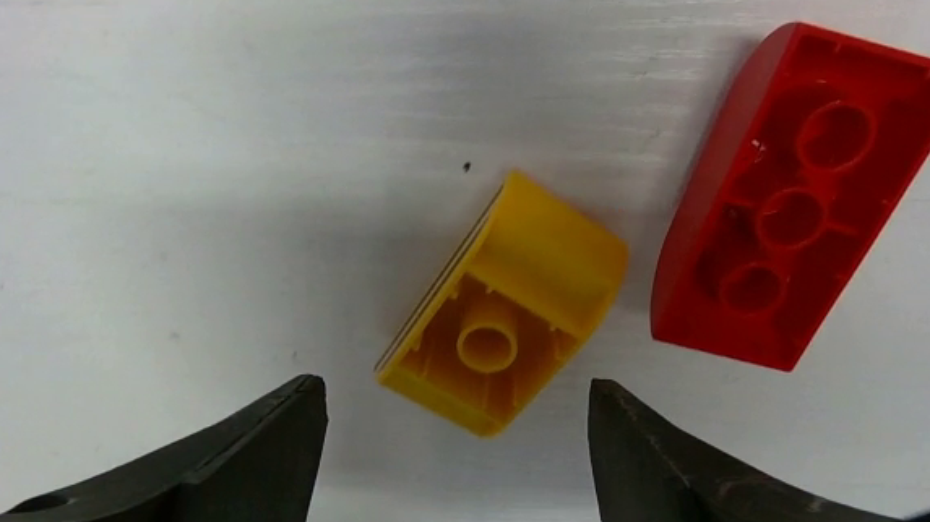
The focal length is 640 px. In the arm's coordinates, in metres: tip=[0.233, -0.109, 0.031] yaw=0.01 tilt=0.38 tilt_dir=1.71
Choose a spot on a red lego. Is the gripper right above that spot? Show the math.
Red lego: at (833, 117)
Spot straight below the gripper: (453, 393)
Gap right in the image ≈ 0.069 m
Gap up in the image ≈ 0.064 m
Image right, in the arm's axes = (cos(yaw), sin(yaw)) = (cos(0.01), sin(0.01)) = (1.000, 0.010)
Image up, in the arm's axes = (-sin(yaw), cos(yaw)) = (-0.010, 1.000)
Move = gap right · image right + gap up · image up = 0.069 · (1.000, 0.010) + 0.064 · (-0.010, 1.000) = (0.068, 0.065) m
Target = tip + move = (0.233, -0.109) + (0.068, 0.065) = (0.301, -0.044) m
Distance to move = √(0.068² + 0.065²) = 0.094 m
Lined up (within 0.02 m)? 0.094 ≥ 0.02, so no
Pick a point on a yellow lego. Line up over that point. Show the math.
Yellow lego: at (529, 284)
Spot straight below the gripper: (453, 393)
Gap right in the image ≈ 0.017 m
Gap up in the image ≈ 0.030 m
Image right, in the arm's axes = (cos(yaw), sin(yaw)) = (cos(0.01), sin(0.01)) = (1.000, 0.010)
Image up, in the arm's axes = (-sin(yaw), cos(yaw)) = (-0.010, 1.000)
Move = gap right · image right + gap up · image up = 0.017 · (1.000, 0.010) + 0.030 · (-0.010, 1.000) = (0.017, 0.030) m
Target = tip + move = (0.233, -0.109) + (0.017, 0.030) = (0.250, -0.079) m
Distance to move = √(0.017² + 0.030²) = 0.034 m
Lined up before moving (within 0.02 m)? 0.034 ≥ 0.02, so no
